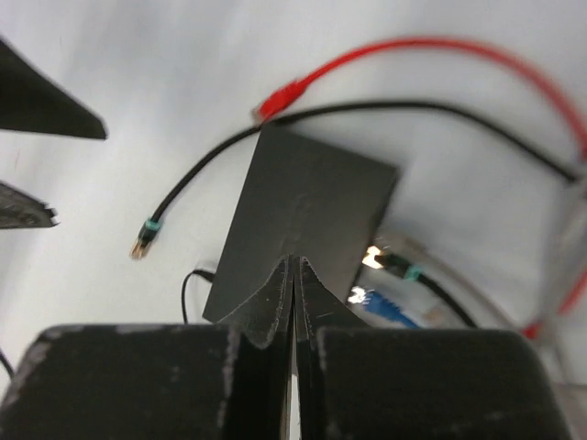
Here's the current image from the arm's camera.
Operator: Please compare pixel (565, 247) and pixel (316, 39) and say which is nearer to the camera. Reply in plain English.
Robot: Between pixel (565, 247) and pixel (316, 39), the one that comes first in depth is pixel (565, 247).
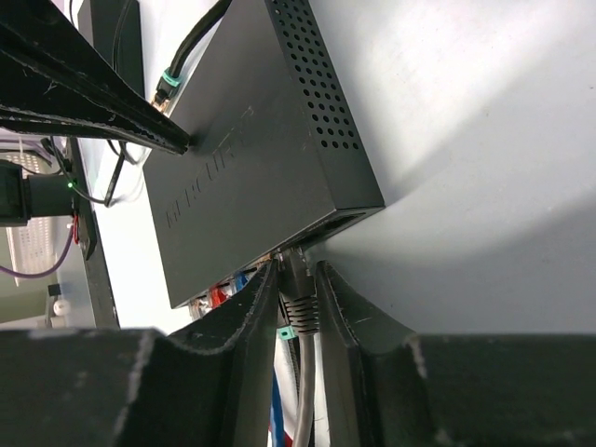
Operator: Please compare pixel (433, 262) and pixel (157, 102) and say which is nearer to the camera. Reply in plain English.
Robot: Between pixel (433, 262) and pixel (157, 102), the one that comes first in depth is pixel (433, 262).
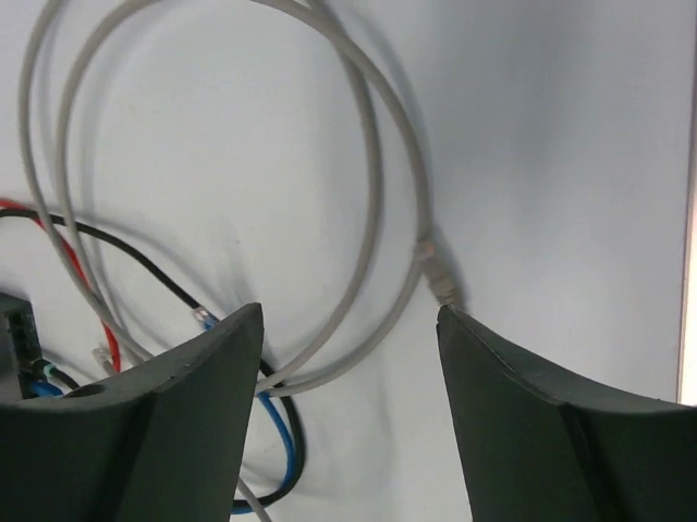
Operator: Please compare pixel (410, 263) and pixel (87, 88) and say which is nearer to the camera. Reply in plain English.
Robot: Between pixel (410, 263) and pixel (87, 88), the one that comes first in depth is pixel (410, 263).
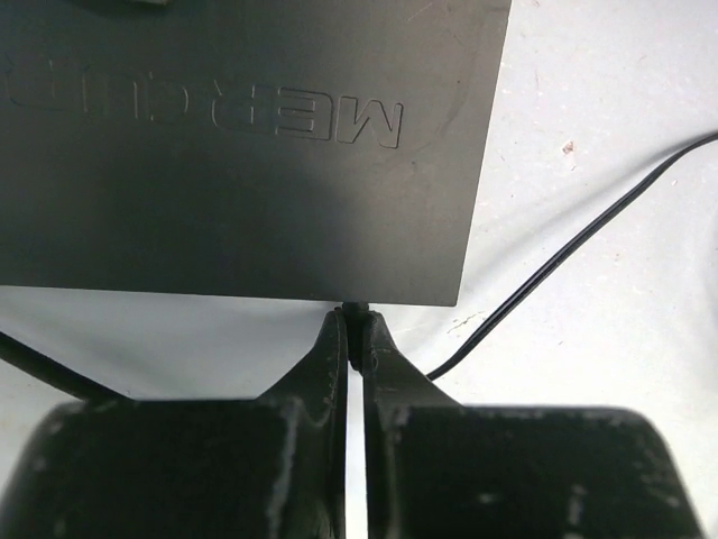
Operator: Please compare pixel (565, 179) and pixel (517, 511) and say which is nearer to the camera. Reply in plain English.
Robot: Between pixel (565, 179) and pixel (517, 511), the one that comes first in depth is pixel (517, 511).
